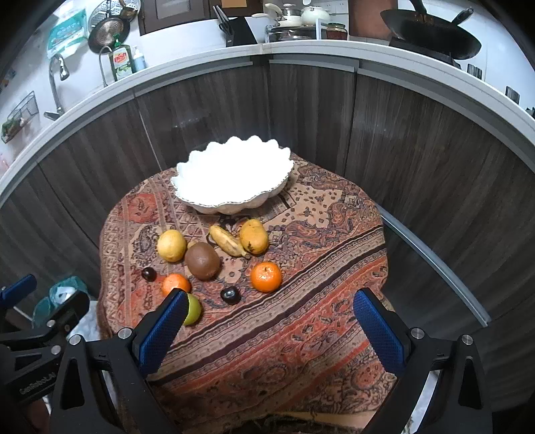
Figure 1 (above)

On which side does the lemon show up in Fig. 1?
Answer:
Left.
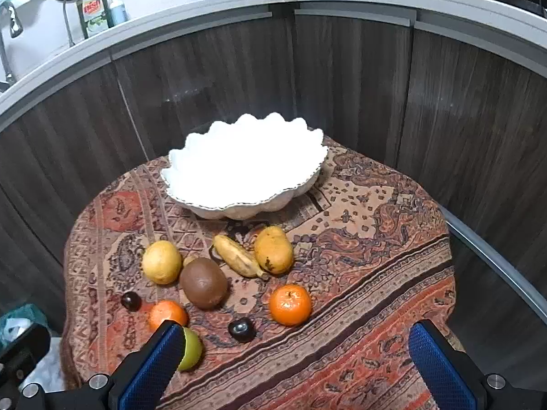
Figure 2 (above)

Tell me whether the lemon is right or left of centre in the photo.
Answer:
Left.
